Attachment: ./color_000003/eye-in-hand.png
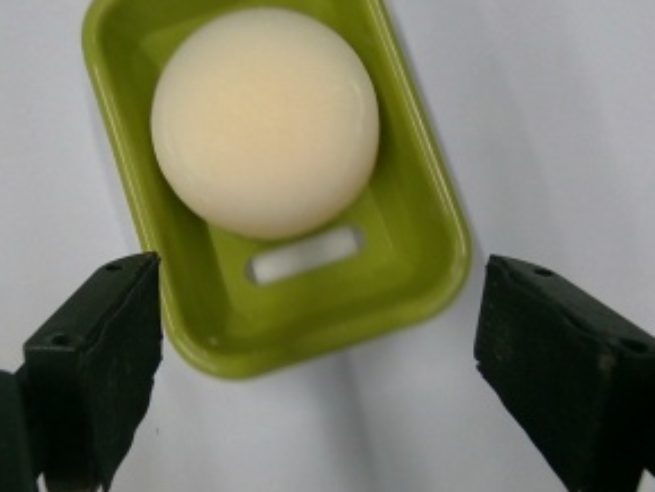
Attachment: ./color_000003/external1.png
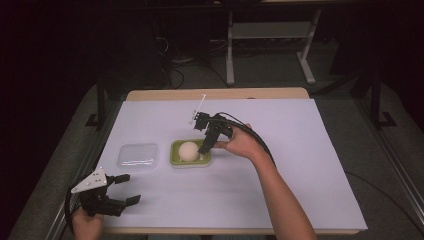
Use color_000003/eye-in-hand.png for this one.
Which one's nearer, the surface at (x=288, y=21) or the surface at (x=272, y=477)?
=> Closer: the surface at (x=288, y=21)
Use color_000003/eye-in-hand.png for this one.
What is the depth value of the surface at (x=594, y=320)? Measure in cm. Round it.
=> The camera is 8 centimeters from the surface at (x=594, y=320).
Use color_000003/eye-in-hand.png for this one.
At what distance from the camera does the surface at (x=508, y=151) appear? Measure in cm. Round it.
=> Maybe 19 centimeters.
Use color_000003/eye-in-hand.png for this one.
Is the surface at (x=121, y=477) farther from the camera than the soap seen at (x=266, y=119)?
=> Yes.
